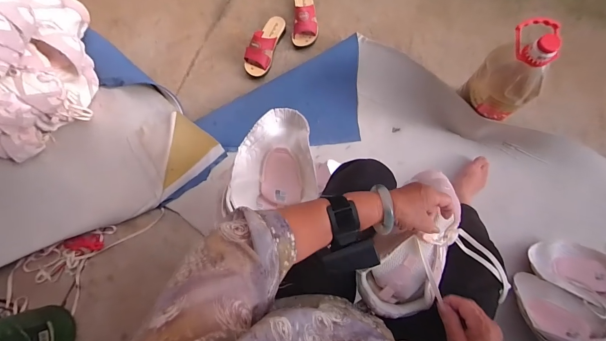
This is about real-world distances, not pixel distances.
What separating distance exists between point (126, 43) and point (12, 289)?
32.87 inches

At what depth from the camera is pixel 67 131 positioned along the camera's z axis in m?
0.995

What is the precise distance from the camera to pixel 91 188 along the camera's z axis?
3.201 feet

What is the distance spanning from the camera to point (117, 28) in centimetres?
107.6

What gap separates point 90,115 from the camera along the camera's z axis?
1002mm

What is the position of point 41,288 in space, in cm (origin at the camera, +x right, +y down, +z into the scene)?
(-76.2, 34.3, 90.9)

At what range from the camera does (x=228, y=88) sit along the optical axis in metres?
1.036

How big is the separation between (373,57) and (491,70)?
1.113ft

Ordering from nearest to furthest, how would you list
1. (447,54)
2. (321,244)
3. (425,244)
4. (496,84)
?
1. (321,244)
2. (425,244)
3. (496,84)
4. (447,54)

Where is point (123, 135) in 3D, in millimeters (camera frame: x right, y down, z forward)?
(-575, -113, 983)

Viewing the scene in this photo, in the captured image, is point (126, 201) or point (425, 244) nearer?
point (425, 244)

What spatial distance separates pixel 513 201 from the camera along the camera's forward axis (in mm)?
926

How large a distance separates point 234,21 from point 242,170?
2.587ft

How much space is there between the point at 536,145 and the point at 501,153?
10.1cm

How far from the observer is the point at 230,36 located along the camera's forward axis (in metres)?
1.086

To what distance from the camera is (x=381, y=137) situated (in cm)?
97.5

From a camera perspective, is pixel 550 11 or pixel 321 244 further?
pixel 550 11

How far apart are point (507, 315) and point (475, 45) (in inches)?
33.30

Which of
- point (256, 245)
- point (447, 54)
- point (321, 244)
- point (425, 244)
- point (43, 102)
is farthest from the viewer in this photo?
point (447, 54)

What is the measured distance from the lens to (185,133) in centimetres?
94.8

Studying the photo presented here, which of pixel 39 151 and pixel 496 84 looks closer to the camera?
pixel 496 84

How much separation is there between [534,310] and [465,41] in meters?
0.851

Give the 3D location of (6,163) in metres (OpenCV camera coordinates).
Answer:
(-0.914, -0.021, 0.960)
